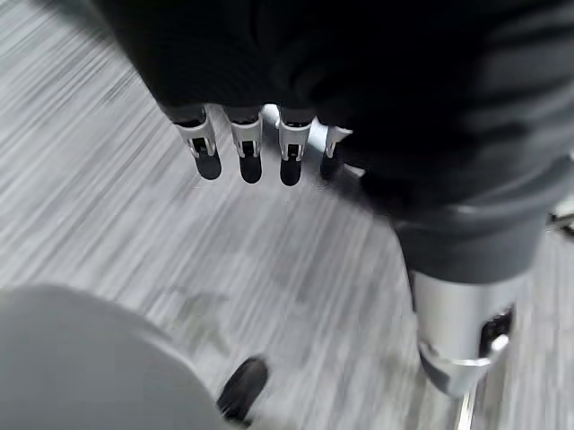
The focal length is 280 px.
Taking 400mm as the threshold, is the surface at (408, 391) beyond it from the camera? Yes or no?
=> yes
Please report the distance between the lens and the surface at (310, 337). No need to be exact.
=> 648mm
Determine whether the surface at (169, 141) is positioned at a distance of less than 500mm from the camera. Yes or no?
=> no
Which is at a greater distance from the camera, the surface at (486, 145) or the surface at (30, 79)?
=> the surface at (30, 79)
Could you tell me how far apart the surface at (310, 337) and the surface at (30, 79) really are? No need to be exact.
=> 852mm
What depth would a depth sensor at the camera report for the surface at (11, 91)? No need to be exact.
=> 598mm
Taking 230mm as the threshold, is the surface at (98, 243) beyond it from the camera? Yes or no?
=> yes
